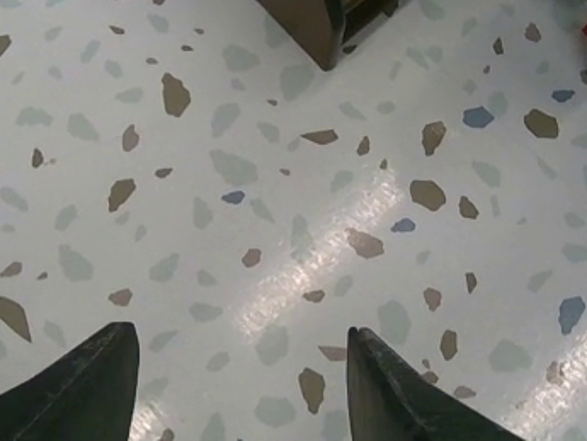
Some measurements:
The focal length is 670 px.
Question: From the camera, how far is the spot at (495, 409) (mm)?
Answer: 309

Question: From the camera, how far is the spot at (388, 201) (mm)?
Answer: 333

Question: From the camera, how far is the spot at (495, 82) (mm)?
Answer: 350

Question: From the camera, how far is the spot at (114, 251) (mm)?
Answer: 324

